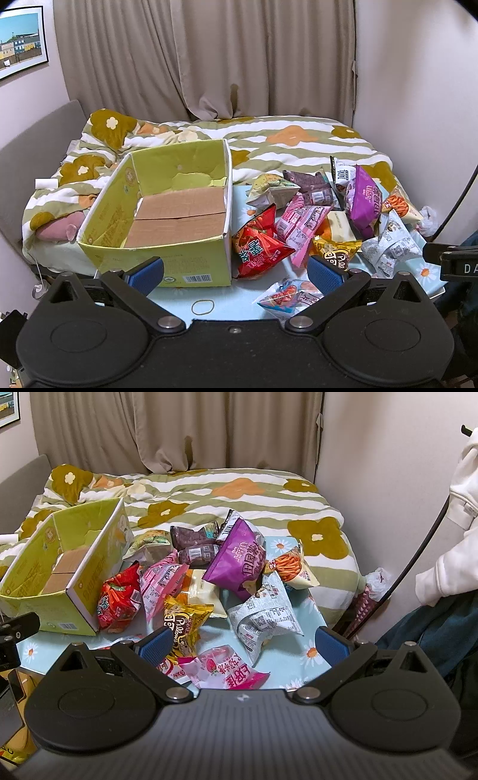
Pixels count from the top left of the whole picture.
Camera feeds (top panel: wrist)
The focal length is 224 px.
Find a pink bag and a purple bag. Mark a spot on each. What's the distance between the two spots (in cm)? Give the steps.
Pink bag: at (298, 223), depth ≈ 36.4 cm
Purple bag: at (363, 199), depth ≈ 35.7 cm
Gap in the image plane ≈ 13.1 cm
Depth gap = 36.4 - 35.7 = 0.7 cm
Straight-line distance = sqrt(gap in the image plane^2 + depth gap^2) = sqrt(13.1^2 + 0.7^2) = 13.1 cm
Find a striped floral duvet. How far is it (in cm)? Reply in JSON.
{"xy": [268, 137], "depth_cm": 115.2}
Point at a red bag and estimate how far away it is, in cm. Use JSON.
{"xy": [256, 248], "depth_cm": 32.8}
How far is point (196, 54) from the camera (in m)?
1.149
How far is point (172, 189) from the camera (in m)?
0.551
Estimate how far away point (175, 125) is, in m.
1.408
